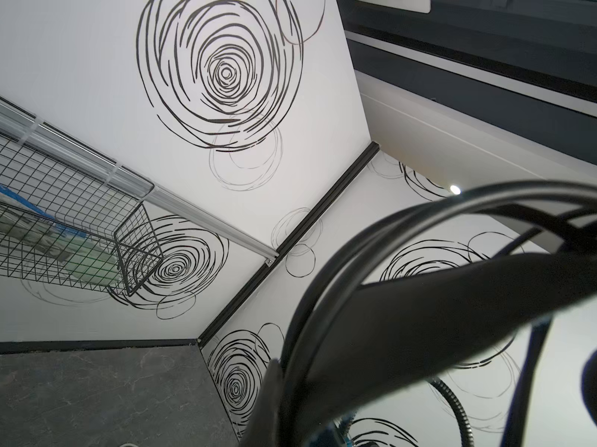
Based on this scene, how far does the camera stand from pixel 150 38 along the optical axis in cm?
38.1

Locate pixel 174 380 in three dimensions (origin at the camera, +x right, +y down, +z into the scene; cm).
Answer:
(-36.1, 42.9, 70.6)

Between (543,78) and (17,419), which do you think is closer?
(17,419)

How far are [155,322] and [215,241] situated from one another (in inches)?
12.25

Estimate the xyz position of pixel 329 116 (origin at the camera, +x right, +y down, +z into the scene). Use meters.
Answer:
(0.085, -0.278, 0.702)

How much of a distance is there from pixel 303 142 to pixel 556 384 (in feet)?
2.536

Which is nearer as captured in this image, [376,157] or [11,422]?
[11,422]

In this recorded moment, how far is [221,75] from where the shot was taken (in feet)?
1.548

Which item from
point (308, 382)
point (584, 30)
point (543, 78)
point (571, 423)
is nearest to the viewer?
point (308, 382)

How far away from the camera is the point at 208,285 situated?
806mm

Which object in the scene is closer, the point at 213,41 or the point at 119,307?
the point at 213,41

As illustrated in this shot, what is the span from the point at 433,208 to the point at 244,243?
73.0 centimetres

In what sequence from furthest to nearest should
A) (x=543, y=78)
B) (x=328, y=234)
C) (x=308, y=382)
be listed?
(x=543, y=78) > (x=328, y=234) > (x=308, y=382)

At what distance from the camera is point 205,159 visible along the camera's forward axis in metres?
0.552

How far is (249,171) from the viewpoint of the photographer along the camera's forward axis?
64.3 centimetres

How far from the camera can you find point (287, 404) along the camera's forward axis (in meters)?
0.067

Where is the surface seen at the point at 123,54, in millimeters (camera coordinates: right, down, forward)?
(-266, -240, 372)

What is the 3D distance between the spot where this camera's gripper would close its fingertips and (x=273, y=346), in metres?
0.822

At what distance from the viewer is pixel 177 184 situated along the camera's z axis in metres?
0.544

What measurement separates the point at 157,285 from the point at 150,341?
211 millimetres

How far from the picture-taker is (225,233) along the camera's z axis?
2.237ft

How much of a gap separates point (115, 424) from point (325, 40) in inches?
35.79

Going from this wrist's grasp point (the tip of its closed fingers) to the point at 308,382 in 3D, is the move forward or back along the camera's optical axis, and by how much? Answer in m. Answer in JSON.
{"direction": "back", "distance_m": 0.026}

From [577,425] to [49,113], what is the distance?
1.086m

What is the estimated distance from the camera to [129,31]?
0.362 metres

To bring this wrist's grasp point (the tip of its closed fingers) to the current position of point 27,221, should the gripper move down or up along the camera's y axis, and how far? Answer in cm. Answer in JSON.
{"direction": "up", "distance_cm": 5.4}

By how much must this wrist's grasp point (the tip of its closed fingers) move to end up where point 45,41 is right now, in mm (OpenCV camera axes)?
(-329, -277, 226)
